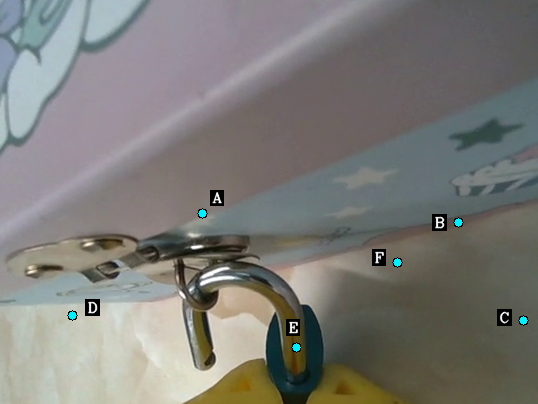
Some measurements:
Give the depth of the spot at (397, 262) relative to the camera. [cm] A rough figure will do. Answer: 10 cm
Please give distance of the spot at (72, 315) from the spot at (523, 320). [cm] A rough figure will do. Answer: 18 cm
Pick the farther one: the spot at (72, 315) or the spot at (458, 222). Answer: the spot at (72, 315)
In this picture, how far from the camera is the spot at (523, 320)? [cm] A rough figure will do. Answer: 8 cm
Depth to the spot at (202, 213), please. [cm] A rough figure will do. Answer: 6 cm
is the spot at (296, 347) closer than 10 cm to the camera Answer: yes
